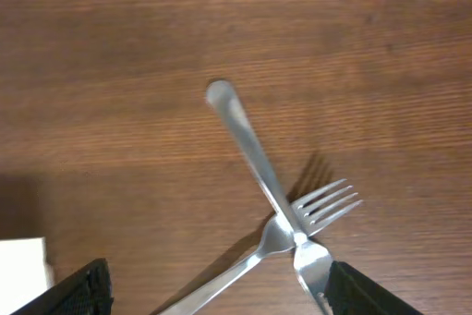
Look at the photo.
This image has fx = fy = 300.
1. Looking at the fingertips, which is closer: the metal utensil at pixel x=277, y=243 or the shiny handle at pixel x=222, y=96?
The metal utensil
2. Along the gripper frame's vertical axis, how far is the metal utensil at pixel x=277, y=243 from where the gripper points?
6.3 cm down
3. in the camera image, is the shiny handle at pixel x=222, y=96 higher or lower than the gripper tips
Higher
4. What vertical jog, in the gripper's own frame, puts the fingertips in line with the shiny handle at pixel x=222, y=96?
2.8 cm up
